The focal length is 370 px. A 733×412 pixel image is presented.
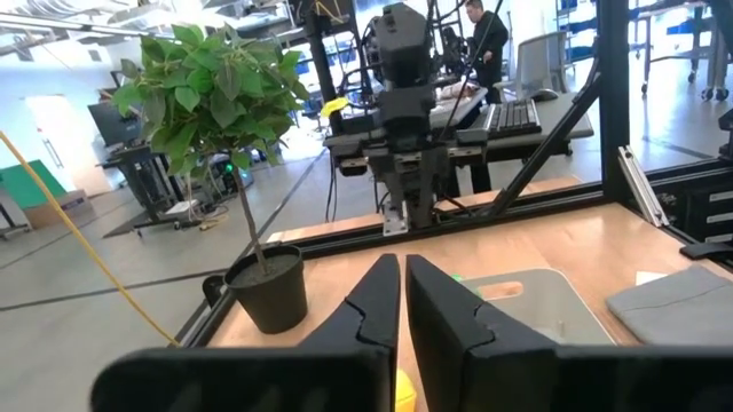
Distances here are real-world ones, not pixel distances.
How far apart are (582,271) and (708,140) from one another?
335.3cm

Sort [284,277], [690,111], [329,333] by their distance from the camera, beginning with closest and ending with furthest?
[329,333] → [284,277] → [690,111]

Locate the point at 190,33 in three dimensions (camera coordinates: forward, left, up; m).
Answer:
(0.391, 0.190, 0.187)

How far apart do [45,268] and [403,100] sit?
5103mm

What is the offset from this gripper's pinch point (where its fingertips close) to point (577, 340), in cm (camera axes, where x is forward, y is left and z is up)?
(26.4, -20.2, -11.4)

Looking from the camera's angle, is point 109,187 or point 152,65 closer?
point 152,65

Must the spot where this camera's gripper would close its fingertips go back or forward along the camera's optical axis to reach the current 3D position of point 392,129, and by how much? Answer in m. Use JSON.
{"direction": "forward", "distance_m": 0.336}

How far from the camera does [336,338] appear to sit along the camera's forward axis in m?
0.061

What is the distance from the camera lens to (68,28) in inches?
183.20

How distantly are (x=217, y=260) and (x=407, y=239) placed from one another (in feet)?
9.207

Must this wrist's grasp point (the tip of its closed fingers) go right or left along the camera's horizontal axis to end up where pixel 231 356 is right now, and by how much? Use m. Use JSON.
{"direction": "left", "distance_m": 0.023}

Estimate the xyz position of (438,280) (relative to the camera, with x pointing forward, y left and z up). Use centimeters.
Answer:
(8.6, -1.6, -1.7)

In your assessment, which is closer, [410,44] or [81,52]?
[410,44]

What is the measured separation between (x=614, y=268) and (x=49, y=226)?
698.8 centimetres

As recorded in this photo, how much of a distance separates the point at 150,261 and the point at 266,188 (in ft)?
5.566

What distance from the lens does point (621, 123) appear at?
634mm

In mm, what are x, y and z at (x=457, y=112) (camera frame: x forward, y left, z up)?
(1130, -269, 296)

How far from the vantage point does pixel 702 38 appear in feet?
13.335

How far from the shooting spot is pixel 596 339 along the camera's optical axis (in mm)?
331

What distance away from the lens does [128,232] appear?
4.544 m

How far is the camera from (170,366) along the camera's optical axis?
35mm

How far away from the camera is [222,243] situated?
3511mm

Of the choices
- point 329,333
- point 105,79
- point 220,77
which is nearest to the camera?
point 329,333

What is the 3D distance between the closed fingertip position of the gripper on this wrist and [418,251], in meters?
0.592

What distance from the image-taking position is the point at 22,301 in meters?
3.271

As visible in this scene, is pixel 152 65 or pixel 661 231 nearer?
pixel 152 65

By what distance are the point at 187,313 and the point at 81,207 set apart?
4.226 metres
